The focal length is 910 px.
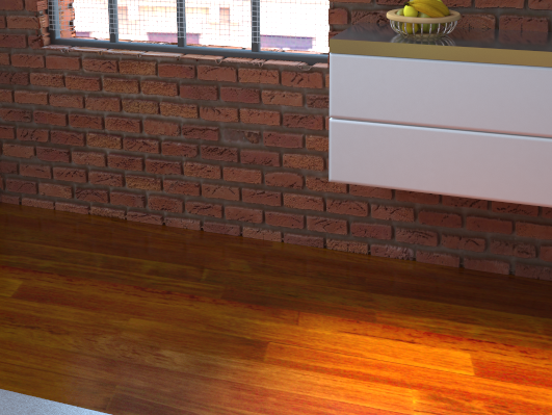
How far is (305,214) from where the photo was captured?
3490 millimetres

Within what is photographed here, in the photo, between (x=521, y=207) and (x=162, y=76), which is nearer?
(x=521, y=207)

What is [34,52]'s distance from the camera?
3.68 m

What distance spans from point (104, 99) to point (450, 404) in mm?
1846

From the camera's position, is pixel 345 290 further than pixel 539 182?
Yes

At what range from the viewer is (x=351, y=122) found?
2.92 metres

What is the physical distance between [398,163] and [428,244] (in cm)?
53

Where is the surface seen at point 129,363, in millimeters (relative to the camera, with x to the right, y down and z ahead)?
(-425, 445, 2739)

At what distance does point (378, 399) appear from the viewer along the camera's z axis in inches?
101

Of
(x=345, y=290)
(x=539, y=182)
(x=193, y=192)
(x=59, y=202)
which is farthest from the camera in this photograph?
(x=59, y=202)

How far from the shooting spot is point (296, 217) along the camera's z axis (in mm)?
3493

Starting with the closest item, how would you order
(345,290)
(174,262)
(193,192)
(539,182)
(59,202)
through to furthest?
(539,182)
(345,290)
(174,262)
(193,192)
(59,202)

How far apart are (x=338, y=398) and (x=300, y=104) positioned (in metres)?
1.17

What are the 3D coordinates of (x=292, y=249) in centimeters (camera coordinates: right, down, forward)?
(6, 15, 349)

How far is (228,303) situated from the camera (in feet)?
10.1

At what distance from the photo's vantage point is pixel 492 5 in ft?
9.72

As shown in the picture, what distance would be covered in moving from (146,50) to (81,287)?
974 millimetres

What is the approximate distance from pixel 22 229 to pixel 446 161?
1772 millimetres

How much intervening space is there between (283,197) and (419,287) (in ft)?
2.09

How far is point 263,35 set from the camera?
22.9 ft

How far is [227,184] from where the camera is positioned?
357 cm

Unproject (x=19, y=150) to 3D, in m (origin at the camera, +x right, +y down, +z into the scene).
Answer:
(-1.08, -0.24, 3.86)

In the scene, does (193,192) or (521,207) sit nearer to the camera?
(521,207)
